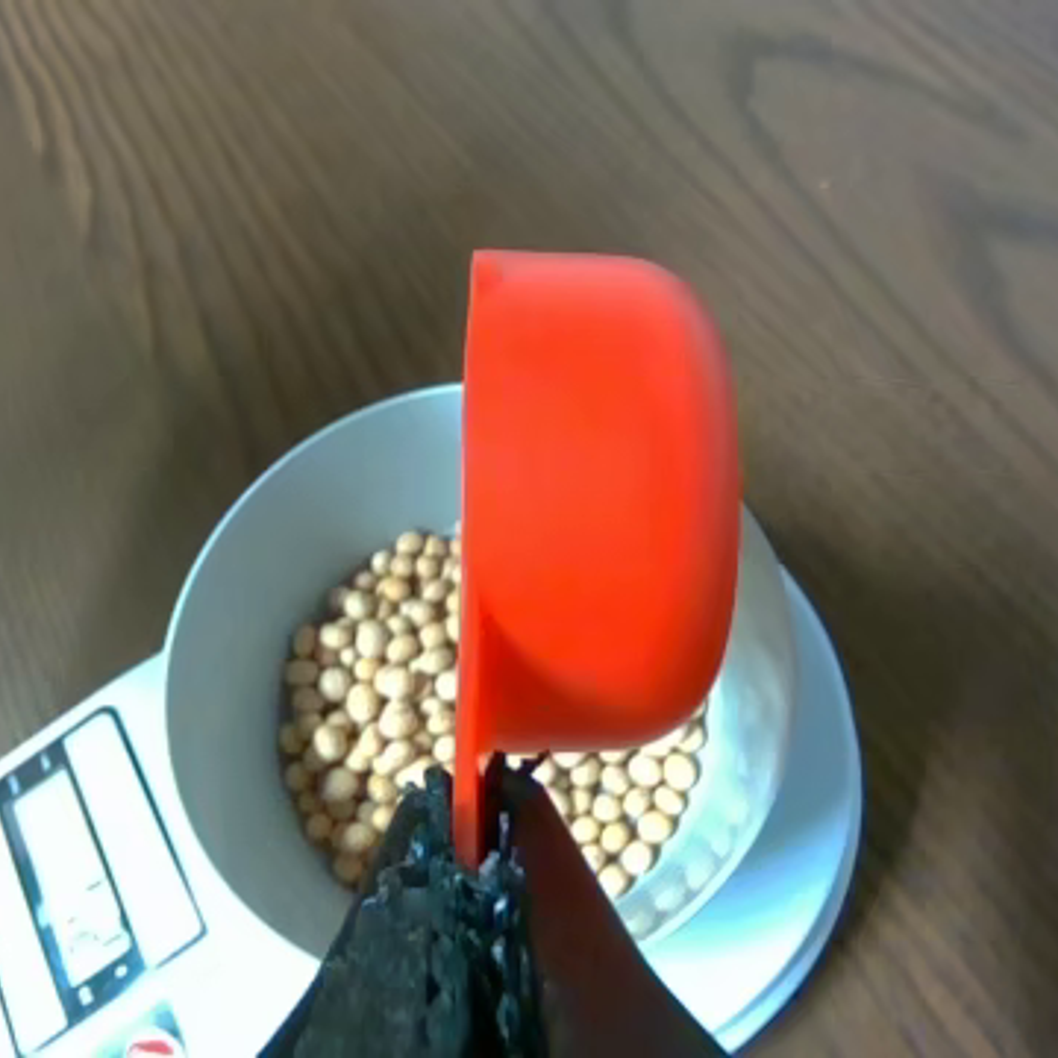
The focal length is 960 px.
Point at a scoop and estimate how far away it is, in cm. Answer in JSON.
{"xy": [603, 489], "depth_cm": 9.0}
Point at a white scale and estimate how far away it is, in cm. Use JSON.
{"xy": [124, 965], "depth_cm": 22.7}
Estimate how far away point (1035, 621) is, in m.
0.24
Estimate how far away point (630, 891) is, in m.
0.19
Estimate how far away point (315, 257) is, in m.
0.35
